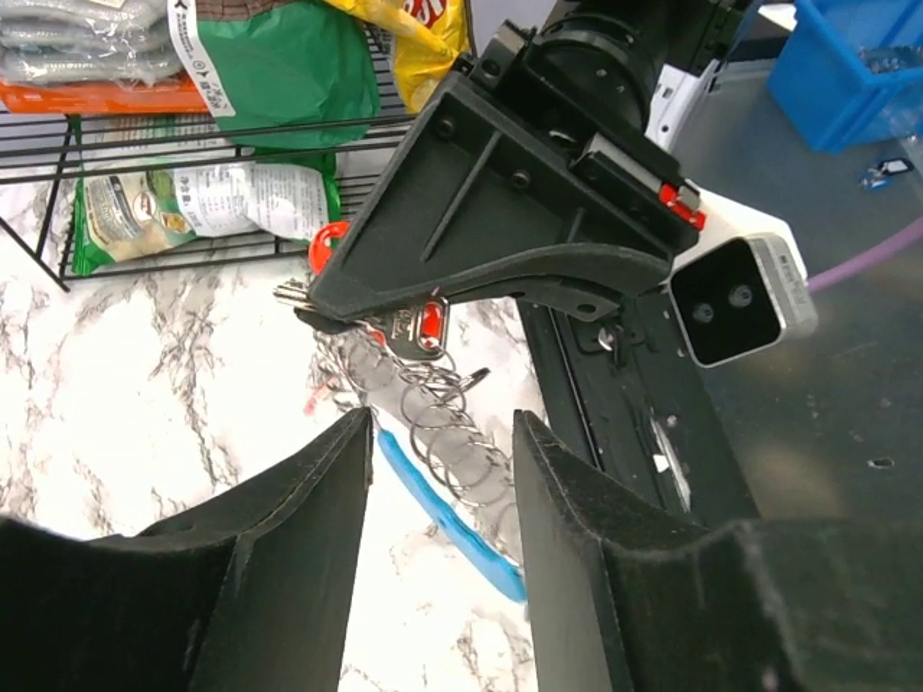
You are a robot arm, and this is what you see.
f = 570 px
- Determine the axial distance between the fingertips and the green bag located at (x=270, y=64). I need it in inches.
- Roughly 13.4 inches ahead of the tips.
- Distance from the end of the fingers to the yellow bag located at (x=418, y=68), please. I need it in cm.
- 40.2 centimetres from the fingertips.
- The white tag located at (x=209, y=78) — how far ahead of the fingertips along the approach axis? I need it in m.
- 0.338 metres along the approach axis.
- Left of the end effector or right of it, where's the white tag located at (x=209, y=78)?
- For the white tag located at (x=209, y=78), it's left.
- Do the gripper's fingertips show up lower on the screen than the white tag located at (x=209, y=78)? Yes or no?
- Yes.
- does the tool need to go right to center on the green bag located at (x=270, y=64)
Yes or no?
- no
